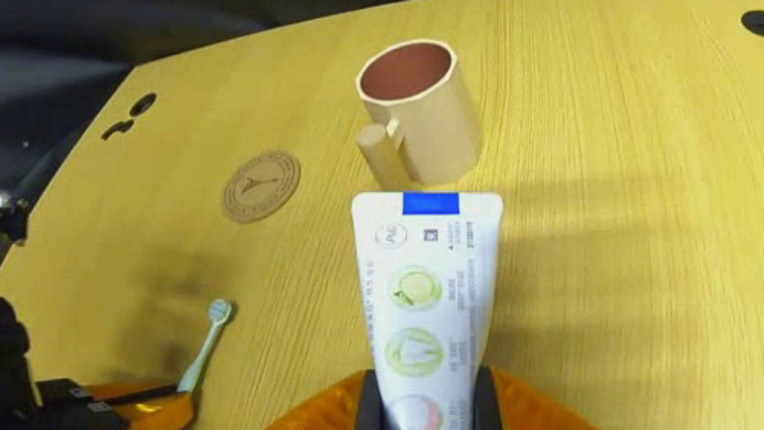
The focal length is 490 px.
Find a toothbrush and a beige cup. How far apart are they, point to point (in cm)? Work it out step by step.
Toothbrush: at (218, 307), depth ~ 36.4 cm
Beige cup: at (423, 134), depth ~ 36.1 cm
Gap in the image plane ~ 23.2 cm
Depth gap = 36.4 - 36.1 = 0.3 cm
Distance = sqrt(gap in the image plane**2 + depth gap**2) = sqrt(23.2**2 + 0.3**2) = 23.2 cm
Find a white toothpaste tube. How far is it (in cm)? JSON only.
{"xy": [429, 234], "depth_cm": 12.4}
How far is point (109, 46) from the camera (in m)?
0.68
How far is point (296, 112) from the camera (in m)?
0.54
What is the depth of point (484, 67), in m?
0.50
